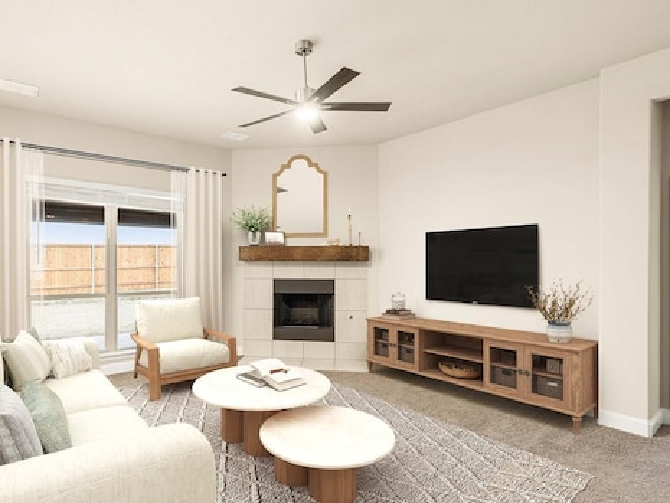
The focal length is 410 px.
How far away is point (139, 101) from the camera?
356 cm

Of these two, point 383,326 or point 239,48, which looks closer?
point 239,48

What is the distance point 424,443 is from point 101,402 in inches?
80.7

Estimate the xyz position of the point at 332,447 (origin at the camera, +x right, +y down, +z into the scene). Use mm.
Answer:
(-22, 955, 1988)

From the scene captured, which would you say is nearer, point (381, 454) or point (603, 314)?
point (381, 454)

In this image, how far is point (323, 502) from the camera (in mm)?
1996

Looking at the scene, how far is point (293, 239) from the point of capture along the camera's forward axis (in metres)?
5.09

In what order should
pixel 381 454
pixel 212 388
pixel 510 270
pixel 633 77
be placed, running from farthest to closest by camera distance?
pixel 510 270
pixel 633 77
pixel 212 388
pixel 381 454

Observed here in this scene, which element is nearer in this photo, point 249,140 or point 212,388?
point 212,388

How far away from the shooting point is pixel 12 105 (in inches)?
139

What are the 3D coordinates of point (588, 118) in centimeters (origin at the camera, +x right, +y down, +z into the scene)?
(196, -103, 357)

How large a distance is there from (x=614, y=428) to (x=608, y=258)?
123cm

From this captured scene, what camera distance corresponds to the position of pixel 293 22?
98.0 inches

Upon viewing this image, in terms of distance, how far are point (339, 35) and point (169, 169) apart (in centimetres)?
277

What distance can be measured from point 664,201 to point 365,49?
2429mm

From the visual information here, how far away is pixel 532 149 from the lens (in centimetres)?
388

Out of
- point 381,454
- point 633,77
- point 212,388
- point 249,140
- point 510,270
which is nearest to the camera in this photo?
point 381,454

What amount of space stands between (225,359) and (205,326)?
974 millimetres

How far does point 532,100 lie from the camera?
12.8 ft

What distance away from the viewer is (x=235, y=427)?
2.66m

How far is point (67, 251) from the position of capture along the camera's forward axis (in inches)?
158

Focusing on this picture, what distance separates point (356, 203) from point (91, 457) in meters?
4.26

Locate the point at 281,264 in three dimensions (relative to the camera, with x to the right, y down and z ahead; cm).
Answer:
(-68, 17, 504)
